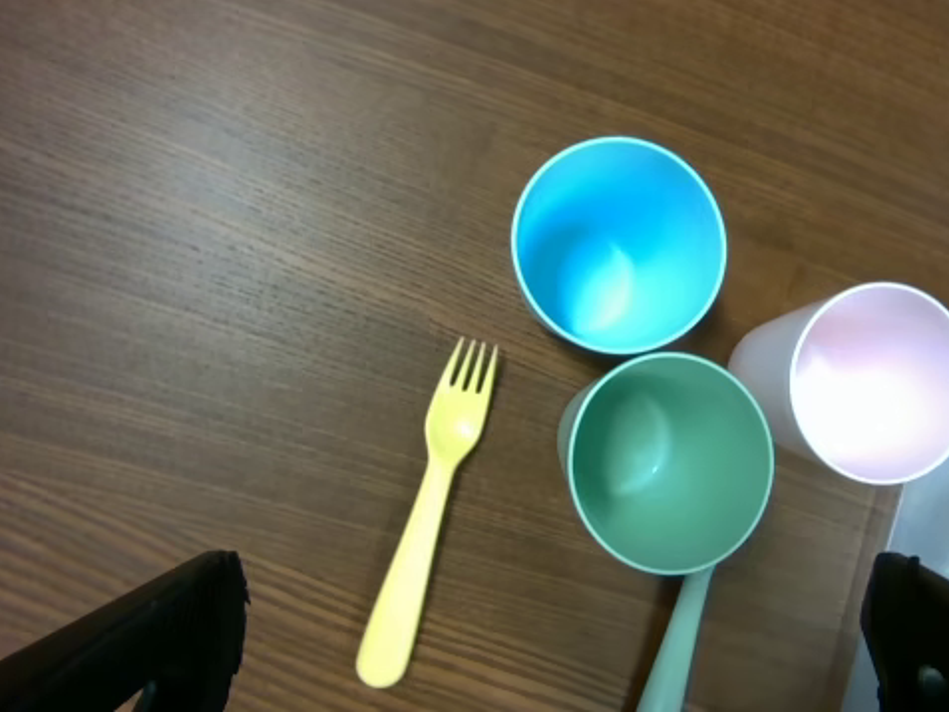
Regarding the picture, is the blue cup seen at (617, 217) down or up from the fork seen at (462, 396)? Up.
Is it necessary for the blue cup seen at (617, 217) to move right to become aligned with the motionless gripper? Nope.
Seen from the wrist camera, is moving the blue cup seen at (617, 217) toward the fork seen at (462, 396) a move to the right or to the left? Left.
